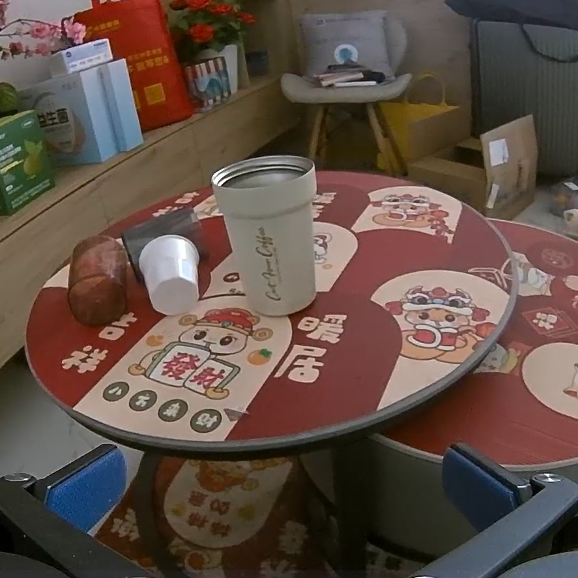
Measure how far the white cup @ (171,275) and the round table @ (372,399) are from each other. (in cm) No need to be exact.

~23 centimeters

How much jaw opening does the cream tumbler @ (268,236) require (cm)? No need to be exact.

~8 centimeters

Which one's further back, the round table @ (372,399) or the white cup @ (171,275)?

the white cup

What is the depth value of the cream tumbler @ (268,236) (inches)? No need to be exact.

~16 inches

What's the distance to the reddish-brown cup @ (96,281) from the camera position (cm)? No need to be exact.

~47 centimeters

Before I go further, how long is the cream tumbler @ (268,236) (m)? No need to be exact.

~0.15 meters

